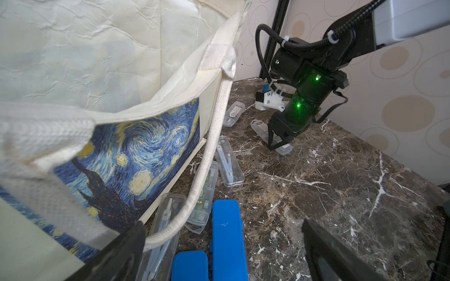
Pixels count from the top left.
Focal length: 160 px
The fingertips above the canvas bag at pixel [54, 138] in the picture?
No.
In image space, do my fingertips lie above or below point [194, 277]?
Above.
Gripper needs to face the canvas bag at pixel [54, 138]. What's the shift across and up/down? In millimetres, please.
71 mm to the left, then 59 mm up.
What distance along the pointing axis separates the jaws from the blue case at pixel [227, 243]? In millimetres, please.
91 mm.
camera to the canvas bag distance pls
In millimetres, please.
65 mm.
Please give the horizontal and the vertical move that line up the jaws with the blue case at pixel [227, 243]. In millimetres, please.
7 mm to the right, then 161 mm down.
